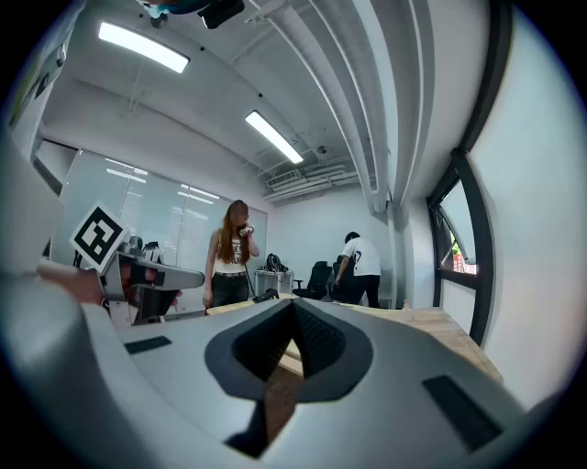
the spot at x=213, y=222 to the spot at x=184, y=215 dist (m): 0.61
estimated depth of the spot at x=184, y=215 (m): 2.26
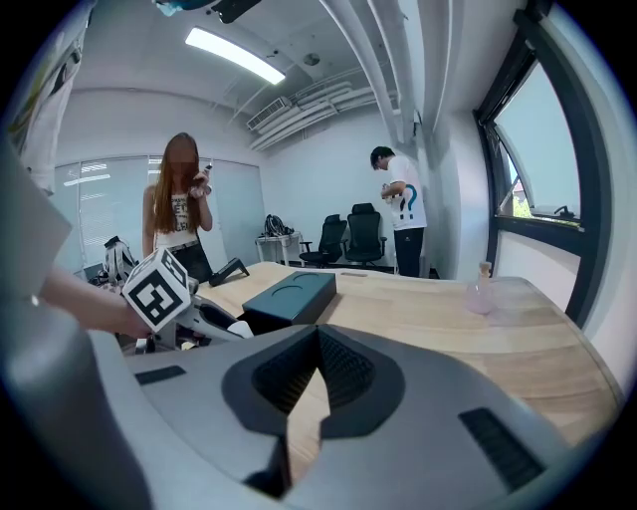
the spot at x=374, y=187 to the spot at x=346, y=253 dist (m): 1.17
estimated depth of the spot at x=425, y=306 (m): 0.34
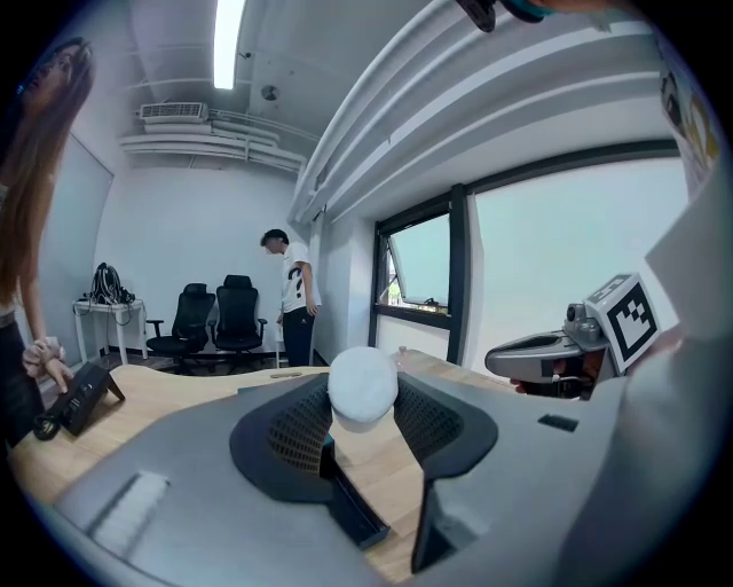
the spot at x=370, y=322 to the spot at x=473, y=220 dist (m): 1.34
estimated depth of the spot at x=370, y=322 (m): 1.83
